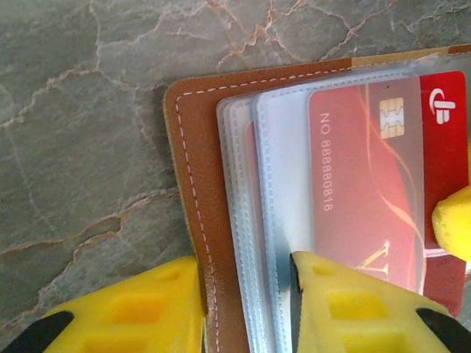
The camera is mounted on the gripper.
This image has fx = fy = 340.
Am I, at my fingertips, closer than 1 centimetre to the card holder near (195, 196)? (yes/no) no
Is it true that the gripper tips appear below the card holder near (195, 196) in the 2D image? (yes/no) yes
